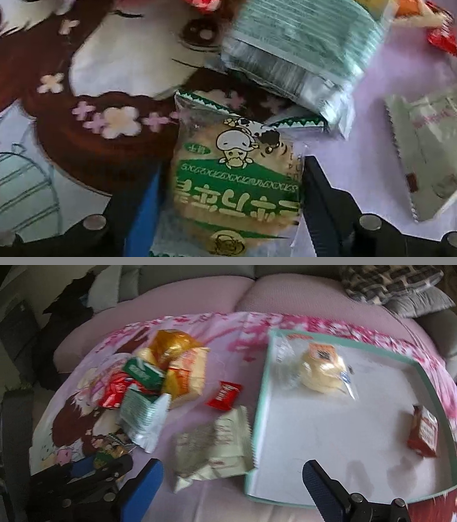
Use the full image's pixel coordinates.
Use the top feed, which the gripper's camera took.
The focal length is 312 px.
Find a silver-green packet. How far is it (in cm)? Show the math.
Position in the image: (299, 44)
Endpoints: (239, 10), (362, 75)
Size in pixels = √((362 - 239)² + (75 - 10)²) = 139 px
Real size ≈ 5.9 cm
Distance from the camera = focal length × real size / size in pixels = 312 × 5.9 / 139 = 13.2 cm
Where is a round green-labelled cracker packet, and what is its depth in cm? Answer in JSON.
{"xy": [235, 188], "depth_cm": 10.1}
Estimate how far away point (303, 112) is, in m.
0.141
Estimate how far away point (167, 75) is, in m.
0.146
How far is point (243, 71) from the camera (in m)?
0.130
